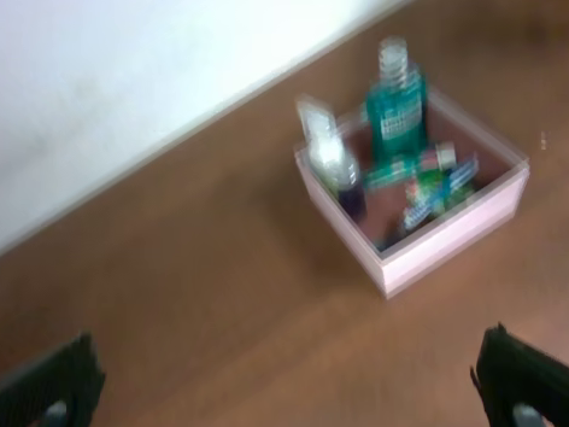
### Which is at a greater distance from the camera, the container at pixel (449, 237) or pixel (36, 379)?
the container at pixel (449, 237)

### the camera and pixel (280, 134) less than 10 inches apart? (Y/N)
N

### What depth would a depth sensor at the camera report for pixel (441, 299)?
17.7 inches

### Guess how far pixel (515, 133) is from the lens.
21.2 inches

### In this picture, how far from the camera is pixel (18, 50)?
20.8 inches

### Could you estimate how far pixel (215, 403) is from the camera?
18.1 inches

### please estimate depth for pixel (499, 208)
17.3 inches

